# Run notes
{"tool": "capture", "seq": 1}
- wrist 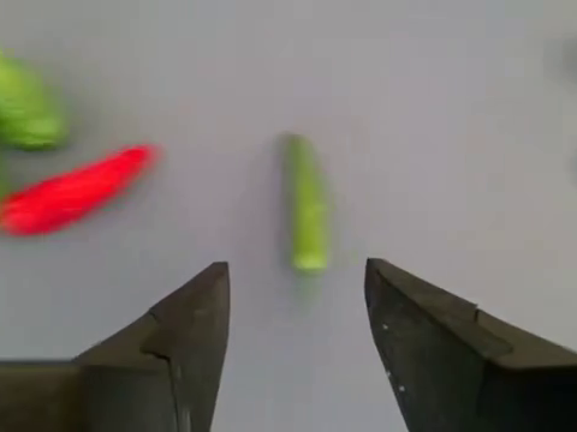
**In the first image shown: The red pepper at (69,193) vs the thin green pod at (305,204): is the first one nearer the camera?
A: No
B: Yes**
B

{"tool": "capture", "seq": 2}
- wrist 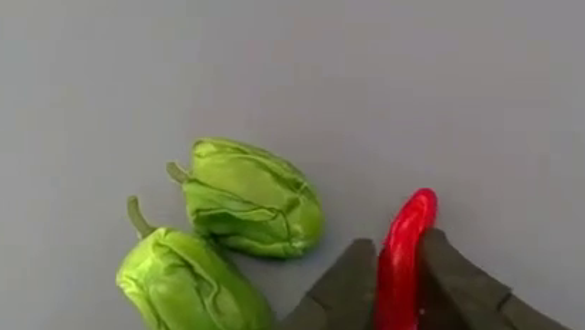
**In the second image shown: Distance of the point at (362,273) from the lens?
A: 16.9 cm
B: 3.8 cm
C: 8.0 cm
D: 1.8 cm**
C

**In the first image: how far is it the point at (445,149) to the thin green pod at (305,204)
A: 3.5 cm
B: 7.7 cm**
B

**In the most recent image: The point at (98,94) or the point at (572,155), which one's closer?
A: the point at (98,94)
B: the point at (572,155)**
B

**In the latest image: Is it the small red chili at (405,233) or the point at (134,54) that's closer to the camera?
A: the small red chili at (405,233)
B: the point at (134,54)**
A

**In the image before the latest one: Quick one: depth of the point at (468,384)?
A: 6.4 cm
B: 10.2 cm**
A

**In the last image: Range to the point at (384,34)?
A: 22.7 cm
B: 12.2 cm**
B

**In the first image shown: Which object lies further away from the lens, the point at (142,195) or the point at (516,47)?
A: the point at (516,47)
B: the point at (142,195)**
A

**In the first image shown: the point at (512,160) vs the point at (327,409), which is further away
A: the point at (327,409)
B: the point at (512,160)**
B

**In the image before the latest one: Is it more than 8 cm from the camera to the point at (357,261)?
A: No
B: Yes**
B

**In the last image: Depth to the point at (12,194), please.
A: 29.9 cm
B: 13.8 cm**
B

